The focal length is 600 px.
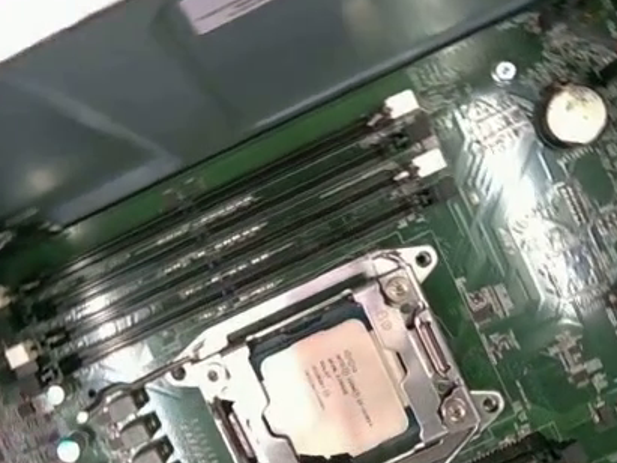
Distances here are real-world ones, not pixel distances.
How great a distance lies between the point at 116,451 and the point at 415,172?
0.466 ft

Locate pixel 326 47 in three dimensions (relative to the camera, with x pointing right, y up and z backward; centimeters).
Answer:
(0.4, 4.7, -15.2)

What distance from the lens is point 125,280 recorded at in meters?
0.205

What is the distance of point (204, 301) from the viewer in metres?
0.206

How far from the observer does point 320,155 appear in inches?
8.01

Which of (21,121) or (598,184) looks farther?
(598,184)

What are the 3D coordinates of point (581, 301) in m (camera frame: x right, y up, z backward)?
(0.095, -0.024, -0.207)

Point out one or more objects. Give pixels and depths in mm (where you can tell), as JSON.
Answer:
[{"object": "thin wire lever", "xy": [443, 462]}, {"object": "cpu cover", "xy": [422, 349], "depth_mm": 201}, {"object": "green board", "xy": [565, 269], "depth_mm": 207}]

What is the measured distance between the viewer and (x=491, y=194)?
8.13 inches

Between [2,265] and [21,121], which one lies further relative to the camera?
[2,265]

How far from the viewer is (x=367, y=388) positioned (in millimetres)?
198

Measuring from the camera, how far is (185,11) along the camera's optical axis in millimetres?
94

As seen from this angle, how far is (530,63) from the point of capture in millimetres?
206

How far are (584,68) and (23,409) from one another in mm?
230

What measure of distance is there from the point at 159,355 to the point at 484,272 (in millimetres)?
117

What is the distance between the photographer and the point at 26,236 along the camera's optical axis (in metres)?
0.205

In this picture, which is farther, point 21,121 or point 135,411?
point 135,411
